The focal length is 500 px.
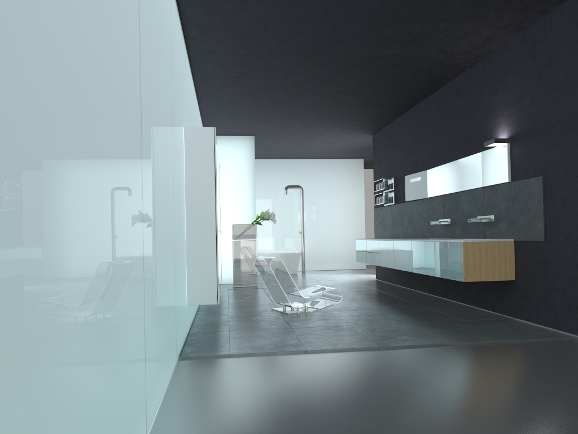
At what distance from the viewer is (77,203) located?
1700 millimetres

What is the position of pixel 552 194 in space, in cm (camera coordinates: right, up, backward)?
(315, 40, -598)

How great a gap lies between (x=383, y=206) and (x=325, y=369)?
8.35 m

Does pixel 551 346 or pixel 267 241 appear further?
pixel 267 241

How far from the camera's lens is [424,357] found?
488 centimetres

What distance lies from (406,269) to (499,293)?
73.8 inches

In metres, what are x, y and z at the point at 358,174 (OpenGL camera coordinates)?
(2.36, 1.83, -17.10)

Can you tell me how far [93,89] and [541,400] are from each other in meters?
3.51

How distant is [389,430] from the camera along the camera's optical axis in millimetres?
3080

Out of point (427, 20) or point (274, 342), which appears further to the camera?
point (427, 20)

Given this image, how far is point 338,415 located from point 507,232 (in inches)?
182

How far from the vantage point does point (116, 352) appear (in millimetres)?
2254

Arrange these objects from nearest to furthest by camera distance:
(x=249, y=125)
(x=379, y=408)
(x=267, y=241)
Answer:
(x=379, y=408) < (x=249, y=125) < (x=267, y=241)

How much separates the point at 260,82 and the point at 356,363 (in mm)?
5371

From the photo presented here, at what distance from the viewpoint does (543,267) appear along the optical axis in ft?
20.3

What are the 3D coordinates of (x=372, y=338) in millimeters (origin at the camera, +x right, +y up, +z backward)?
(961, -1263, -5738)

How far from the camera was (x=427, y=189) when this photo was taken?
959 centimetres

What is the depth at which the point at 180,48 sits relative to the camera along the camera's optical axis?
5957mm

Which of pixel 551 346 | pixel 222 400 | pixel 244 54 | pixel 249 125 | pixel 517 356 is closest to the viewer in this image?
pixel 222 400

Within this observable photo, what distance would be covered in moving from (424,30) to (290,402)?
5003 mm

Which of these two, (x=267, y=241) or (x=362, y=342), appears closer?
(x=362, y=342)

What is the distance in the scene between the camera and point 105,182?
2.11m

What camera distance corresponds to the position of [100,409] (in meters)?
1.95
